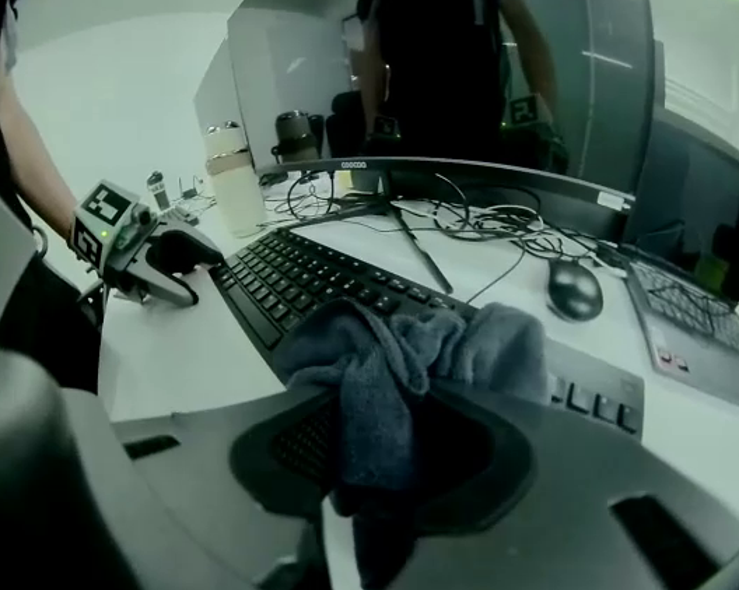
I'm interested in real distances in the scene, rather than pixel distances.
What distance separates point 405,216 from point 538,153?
24.8 cm

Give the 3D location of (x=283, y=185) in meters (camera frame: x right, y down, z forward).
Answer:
(-0.301, -0.371, 0.640)

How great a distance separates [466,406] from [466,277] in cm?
17.8

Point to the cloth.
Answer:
(410, 347)

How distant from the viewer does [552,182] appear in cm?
13.0

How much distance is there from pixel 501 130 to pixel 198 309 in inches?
14.71

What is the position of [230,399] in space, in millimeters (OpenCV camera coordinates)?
(-106, 81, 139)

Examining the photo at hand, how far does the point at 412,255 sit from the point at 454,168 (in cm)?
11.4

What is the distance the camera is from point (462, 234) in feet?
0.950

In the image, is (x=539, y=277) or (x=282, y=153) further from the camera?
(x=282, y=153)

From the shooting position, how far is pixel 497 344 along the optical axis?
0.096 m

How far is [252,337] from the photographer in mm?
163

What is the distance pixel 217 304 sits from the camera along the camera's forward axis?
223mm

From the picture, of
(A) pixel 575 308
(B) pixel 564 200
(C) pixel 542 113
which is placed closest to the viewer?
(C) pixel 542 113

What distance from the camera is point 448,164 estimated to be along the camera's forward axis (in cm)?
18.0

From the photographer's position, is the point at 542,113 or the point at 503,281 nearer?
the point at 542,113

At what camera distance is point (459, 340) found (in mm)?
101

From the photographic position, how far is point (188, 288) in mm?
210
